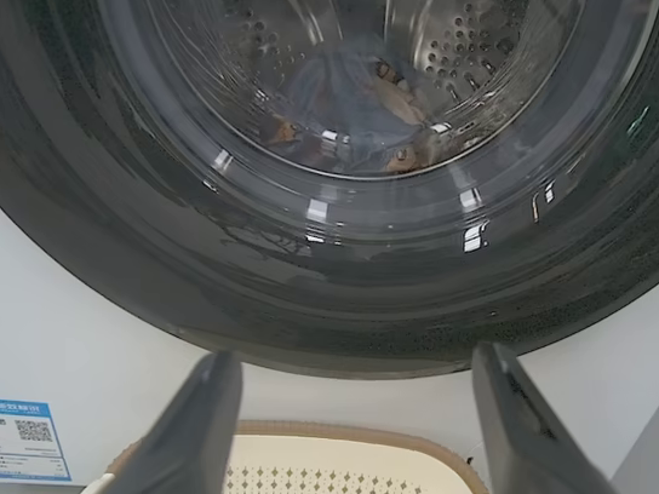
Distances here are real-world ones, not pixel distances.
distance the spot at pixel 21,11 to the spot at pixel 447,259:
27.1 cm
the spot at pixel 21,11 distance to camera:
29.9 cm
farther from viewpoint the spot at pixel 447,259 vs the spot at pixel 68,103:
The spot at pixel 447,259
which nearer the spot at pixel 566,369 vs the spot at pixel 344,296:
The spot at pixel 344,296
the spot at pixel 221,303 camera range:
38.0 cm
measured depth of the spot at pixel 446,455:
45.5 cm
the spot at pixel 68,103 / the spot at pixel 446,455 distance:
36.0 cm
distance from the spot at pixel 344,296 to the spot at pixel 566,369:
20.8 cm
